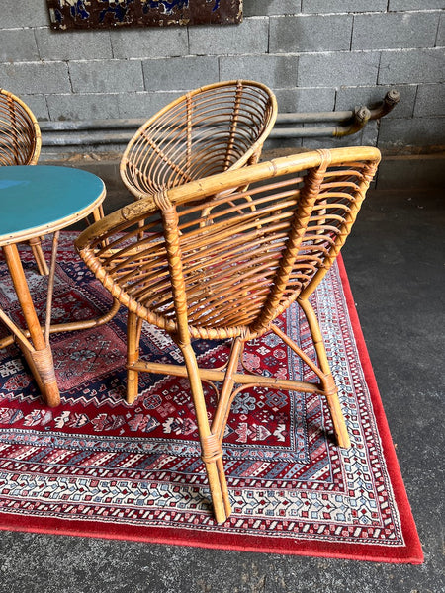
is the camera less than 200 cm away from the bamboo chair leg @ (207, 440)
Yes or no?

yes

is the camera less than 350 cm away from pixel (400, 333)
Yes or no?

yes

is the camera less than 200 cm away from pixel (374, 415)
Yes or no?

yes

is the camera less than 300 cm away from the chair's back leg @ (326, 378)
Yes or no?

yes

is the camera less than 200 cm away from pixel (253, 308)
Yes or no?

yes

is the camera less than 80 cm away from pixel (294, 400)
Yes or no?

no

